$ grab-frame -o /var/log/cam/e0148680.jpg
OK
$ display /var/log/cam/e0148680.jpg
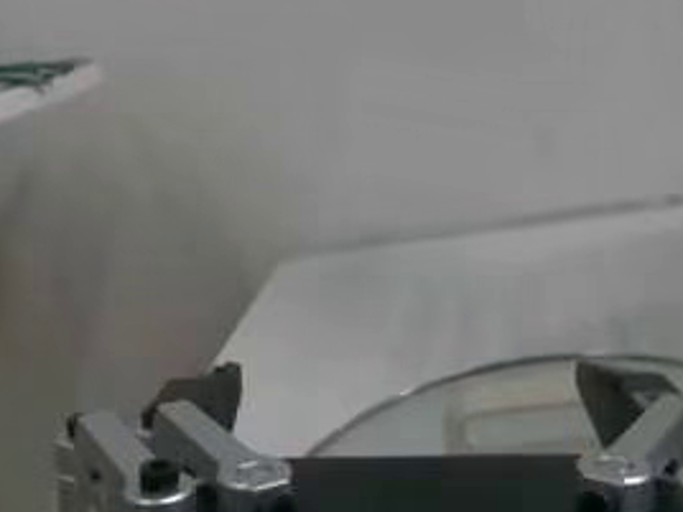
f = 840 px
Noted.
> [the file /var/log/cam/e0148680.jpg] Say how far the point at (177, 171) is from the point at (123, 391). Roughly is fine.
approx 25 centimetres
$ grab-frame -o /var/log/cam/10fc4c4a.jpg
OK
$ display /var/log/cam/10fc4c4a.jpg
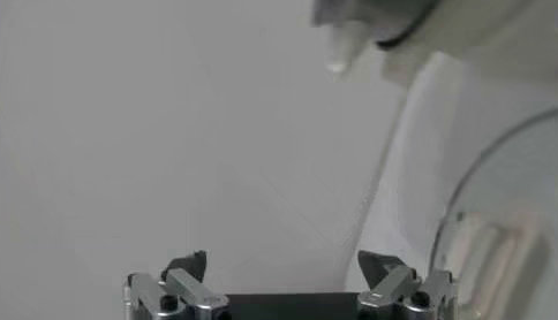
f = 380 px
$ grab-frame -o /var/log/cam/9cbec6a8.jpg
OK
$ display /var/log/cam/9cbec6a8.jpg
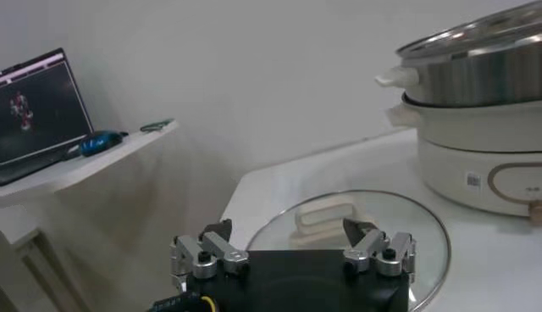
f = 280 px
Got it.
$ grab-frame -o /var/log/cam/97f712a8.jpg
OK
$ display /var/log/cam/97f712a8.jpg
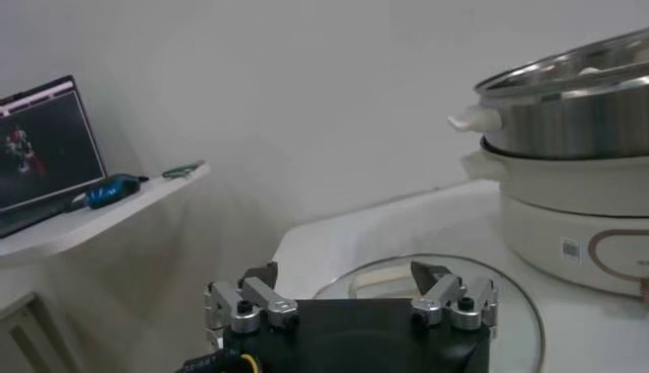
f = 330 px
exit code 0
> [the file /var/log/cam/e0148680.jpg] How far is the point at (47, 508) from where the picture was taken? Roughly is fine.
It's roughly 97 centimetres from the lens.
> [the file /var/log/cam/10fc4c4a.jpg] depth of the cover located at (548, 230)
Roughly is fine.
It's about 31 centimetres away.
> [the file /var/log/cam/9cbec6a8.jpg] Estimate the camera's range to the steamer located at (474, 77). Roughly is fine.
Roughly 30 centimetres from the viewpoint.
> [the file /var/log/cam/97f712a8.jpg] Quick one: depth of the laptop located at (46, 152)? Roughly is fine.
It's 73 centimetres away.
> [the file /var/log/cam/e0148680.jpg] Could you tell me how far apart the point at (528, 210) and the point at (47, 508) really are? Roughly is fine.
63 centimetres or so.
